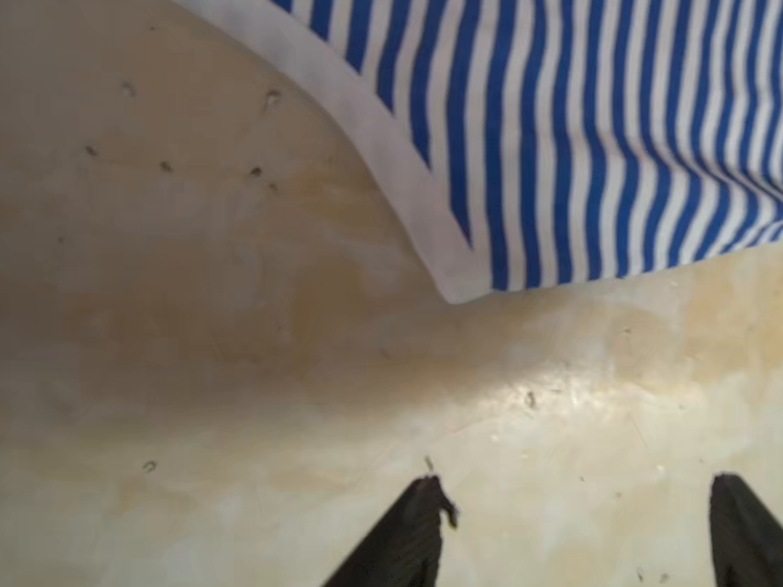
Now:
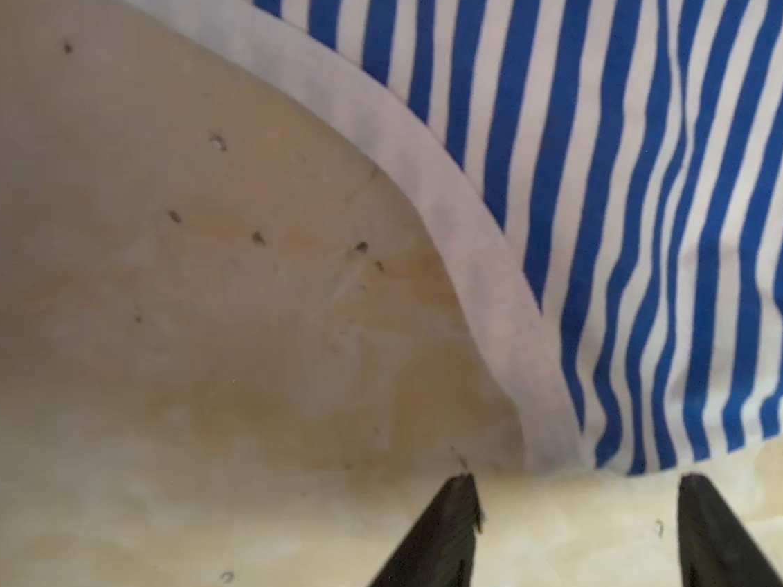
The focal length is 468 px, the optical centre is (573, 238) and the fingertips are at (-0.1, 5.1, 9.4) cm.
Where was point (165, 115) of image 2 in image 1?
[80, 68]
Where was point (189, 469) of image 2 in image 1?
[110, 371]
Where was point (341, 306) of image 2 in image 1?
[241, 223]
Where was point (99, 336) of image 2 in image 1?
[24, 255]
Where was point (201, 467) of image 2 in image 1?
[120, 368]
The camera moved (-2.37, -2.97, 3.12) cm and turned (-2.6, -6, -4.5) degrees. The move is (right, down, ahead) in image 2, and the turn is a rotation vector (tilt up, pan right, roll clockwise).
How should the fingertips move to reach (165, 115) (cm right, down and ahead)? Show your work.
Same point in image 1: (80, 68)
Lens distortion: small
Without the rotation = (80, 68) rotated by (2.6, 6, 4.5) degrees = (180, 27)
Disparity in y = 27 - 115 = -88 px
Pixels from centre = 27 - 238 = -211 px
Depth = (focal length * move down - pixels from centre * move ahead) / disparity = (468 * (-2.97) - (-211) * 3.12) / (-88) = (-1389.96 - (-658.32)) / (-88) = -731.64 / (-88) = 8.3 cm
Right of the camera: about -7.3 cm
Down from the camera: about -2.0 cm
Offset = (right, down, depth) - fingertips = (-7.3, -2.0, 8.3) - (-0.1, 5.1, 9.4) = (-7.2, -7.1, -1.1) cm
Would closing now pinch that exact spot? no
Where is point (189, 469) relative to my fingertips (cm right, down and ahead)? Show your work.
Same point in image 1: (110, 371)
Lens distortion: small
Without the rotation = (110, 371) rotated by (2.6, 6, 4.5) degrees = (195, 306)
Disparity in y = 306 - 469 = -163 px
Pixels from centre = 306 - 238 = 68 px
Depth = (focal length * move down - pixels from centre * move ahead) / disparity = (468 * (-2.97) - 68 * 3.12) / (-163) = (-1389.96 - 212.16) / (-163) = -1602.12 / (-163) = 9.8 cm
Right of the camera: about -8.1 cm
Down from the camera: about 4.6 cm
Offset = (right, down, depth) - fingertips = (-8.1, 4.6, 9.8) - (-0.1, 5.1, 9.4) = (-8.0, -0.5, 0.4) cm
Would closing now pinch that exact spot? no
